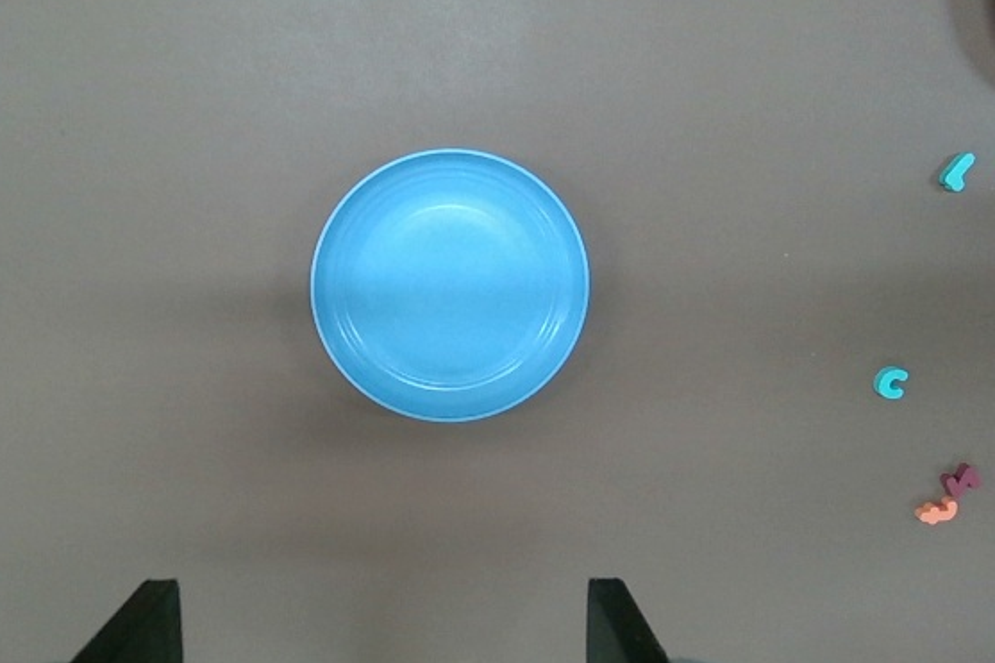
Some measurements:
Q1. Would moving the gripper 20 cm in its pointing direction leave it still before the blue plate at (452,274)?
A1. Yes.

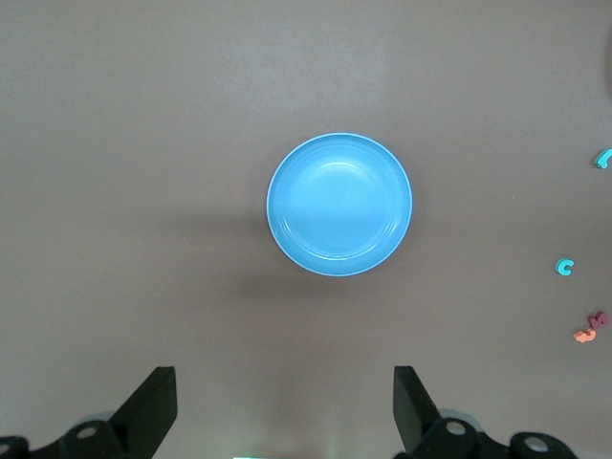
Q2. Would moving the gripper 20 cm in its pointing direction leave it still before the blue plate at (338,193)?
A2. Yes.

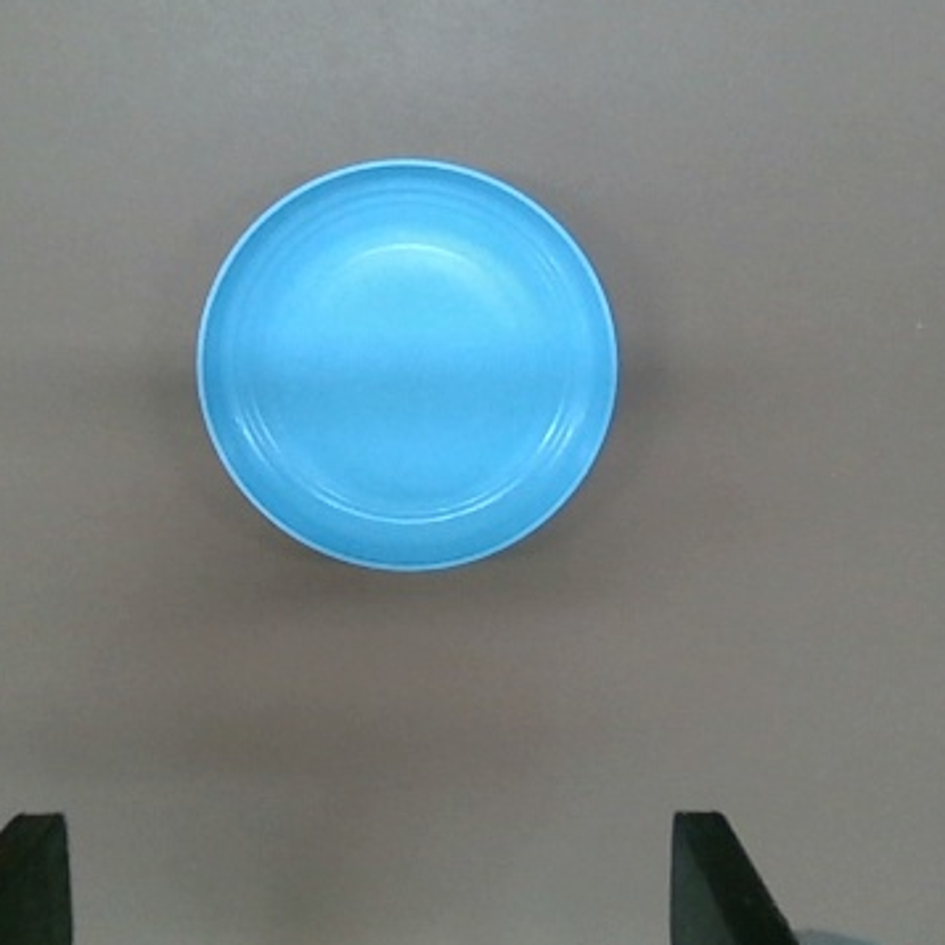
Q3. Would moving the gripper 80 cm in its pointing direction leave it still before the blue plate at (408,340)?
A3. No.

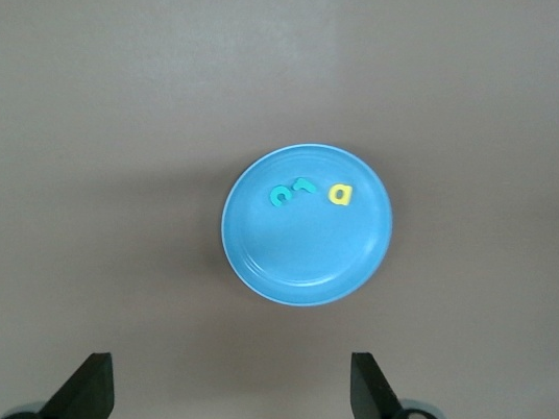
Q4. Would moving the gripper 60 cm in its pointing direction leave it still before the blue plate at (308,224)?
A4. No.

